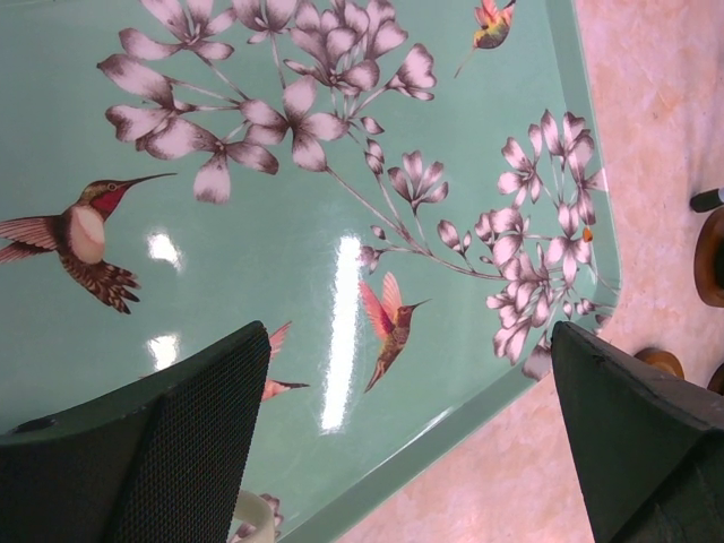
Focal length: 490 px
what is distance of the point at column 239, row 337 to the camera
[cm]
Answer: roughly 13.1 centimeters
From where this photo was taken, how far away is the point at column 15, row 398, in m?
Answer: roughly 0.217 meters
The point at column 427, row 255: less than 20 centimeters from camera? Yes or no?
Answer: no
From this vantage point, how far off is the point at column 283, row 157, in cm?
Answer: roughly 25.8 centimeters
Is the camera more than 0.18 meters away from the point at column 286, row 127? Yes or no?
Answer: yes
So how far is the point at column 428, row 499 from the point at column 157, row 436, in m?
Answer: roughly 0.293 meters
